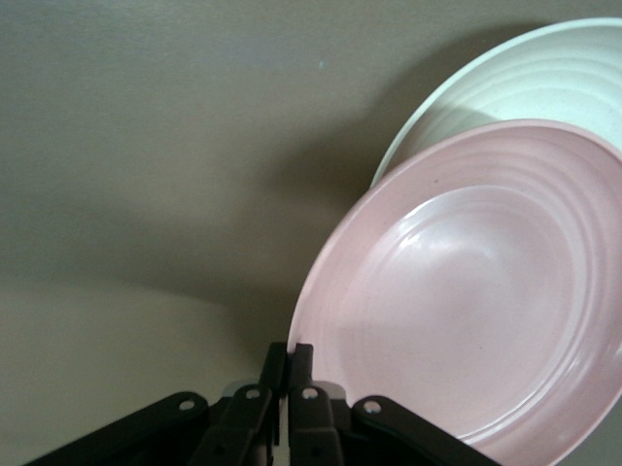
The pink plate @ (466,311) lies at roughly 18.1 cm from the camera.
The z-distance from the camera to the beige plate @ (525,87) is 16.9 cm.
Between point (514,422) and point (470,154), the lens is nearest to point (470,154).
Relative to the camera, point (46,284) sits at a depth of 20.3 cm.
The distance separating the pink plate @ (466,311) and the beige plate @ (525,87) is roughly 10.6 cm.
